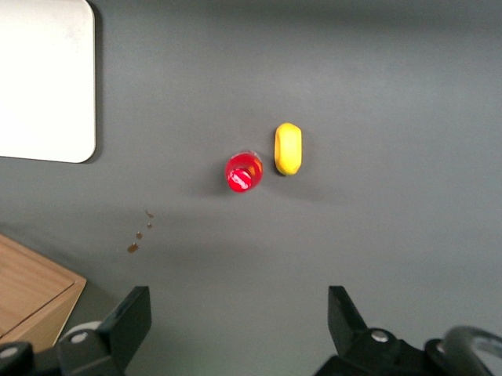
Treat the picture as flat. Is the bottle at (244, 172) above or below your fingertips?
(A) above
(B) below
(A)
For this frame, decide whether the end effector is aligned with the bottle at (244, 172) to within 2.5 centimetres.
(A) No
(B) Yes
(A)
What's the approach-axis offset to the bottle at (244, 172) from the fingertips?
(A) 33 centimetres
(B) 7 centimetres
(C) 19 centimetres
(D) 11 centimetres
(C)
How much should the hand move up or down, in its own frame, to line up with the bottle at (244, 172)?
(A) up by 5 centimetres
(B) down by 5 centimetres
(A)
